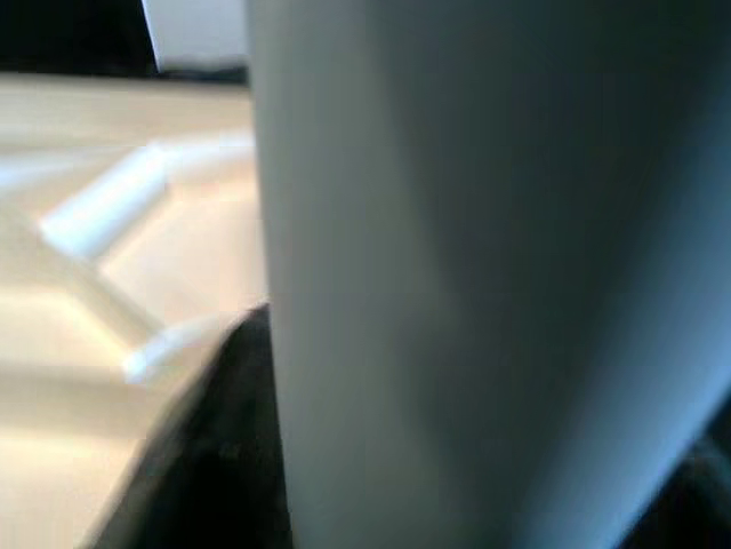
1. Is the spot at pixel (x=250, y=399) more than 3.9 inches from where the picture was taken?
no
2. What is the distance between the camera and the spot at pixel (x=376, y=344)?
2 inches
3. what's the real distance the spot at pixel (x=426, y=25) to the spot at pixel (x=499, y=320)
1 inch
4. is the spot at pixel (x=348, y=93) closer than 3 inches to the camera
yes
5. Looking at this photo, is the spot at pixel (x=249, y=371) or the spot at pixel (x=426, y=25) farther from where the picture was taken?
the spot at pixel (x=249, y=371)
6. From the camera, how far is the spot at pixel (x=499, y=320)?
2 inches
